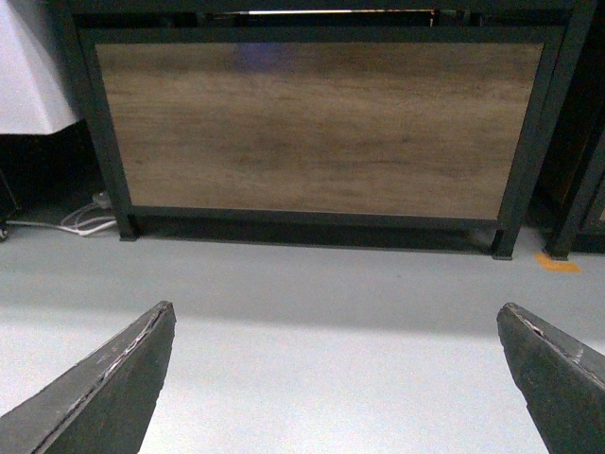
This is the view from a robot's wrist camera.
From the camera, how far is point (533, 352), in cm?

8.6 cm

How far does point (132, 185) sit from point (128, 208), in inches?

3.1 in

